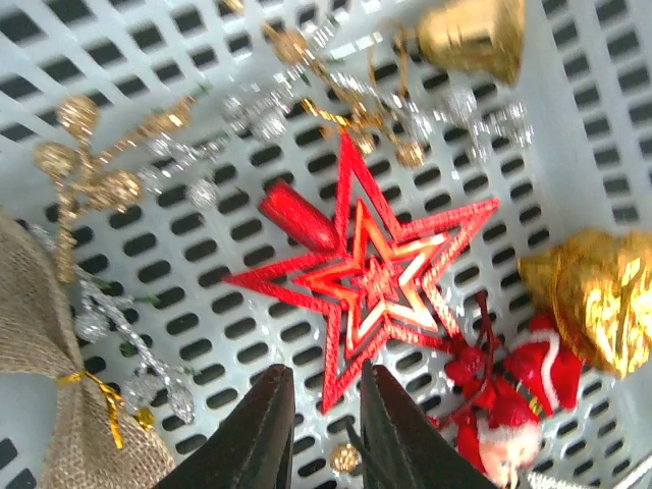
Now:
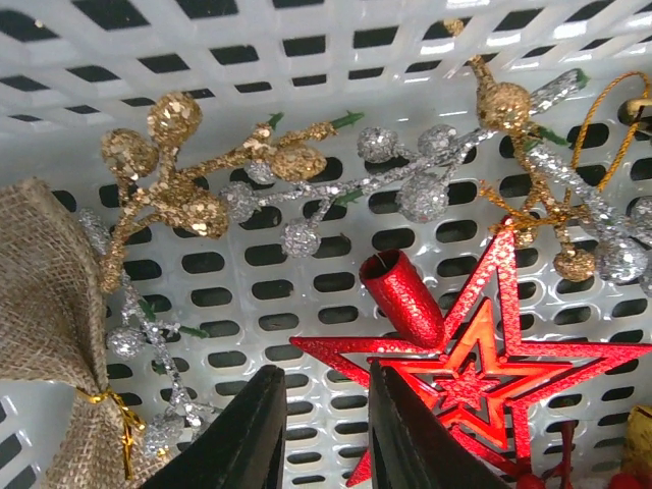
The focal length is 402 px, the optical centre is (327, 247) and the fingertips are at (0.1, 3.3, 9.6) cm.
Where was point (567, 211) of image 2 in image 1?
[381, 115]
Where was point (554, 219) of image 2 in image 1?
[374, 122]
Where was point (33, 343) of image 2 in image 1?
[10, 333]
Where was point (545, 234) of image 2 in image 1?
[383, 143]
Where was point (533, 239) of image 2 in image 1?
[375, 147]
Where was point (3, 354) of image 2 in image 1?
out of view
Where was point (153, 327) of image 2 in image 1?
[112, 307]
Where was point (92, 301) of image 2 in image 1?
[54, 294]
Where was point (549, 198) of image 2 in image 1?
[364, 108]
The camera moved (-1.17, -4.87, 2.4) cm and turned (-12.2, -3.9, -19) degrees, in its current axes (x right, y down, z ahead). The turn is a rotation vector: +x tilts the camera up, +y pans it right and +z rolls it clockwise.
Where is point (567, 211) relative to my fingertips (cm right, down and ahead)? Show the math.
In image 1: (381, 115)
Lens distortion: small
With the camera's turn undone = (381, 115) rotated by (12.2, 3.9, 19) degrees = (475, 44)
Disparity in y = 44 - 211 = -167 px
Pixels from centre = 44 - 247 = -203 px
Depth = (focal length × move down - pixels from centre × move ahead) / disparity = (402 × (-4.87) - (-203) × 2.4) / (-167) = (-1957.74 - (-487.2)) / (-167) = -1470.54 / (-167) = 8.8 cm
Right of the camera = (x - centre x) × depth / focal length = (567 - 327) × 8.8 / 402 = 5.3 cm
Down from the camera = (y - centre y) × depth / focal length = (211 - 247) × 8.8 / 402 = -0.8 cm
From the fingertips = (right, down, depth) - fingertips = (5.3, -0.8, 8.8) - (0.1, 3.3, 9.6) = (5.2, -4.1, -0.8) cm
Would the fingertips close on that exact spot? no
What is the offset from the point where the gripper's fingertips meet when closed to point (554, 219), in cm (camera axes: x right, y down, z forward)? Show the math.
In image 1: (374, 122)
Lens distortion: small
With the camera's turn undone = (374, 122) rotated by (12.2, 3.9, 19) degrees = (465, 49)
Disparity in y = 49 - 219 = -170 px
Pixels from centre = 49 - 247 = -198 px
Depth = (focal length × move down - pixels from centre × move ahead) / disparity = (402 × (-4.87) - (-198) × 2.4) / (-170) = (-1957.74 - (-475.2)) / (-170) = -1482.54 / (-170) = 8.7 cm
Right of the camera = (x - centre x) × depth / focal length = (554 - 327) × 8.7 / 402 = 4.9 cm
Down from the camera = (y - centre y) × depth / focal length = (219 - 247) × 8.7 / 402 = -0.6 cm
From the fingertips = (right, down, depth) - fingertips = (4.9, -0.6, 8.7) - (0.1, 3.3, 9.6) = (4.8, -3.9, -0.9) cm
Would the fingertips close on that exact spot? no
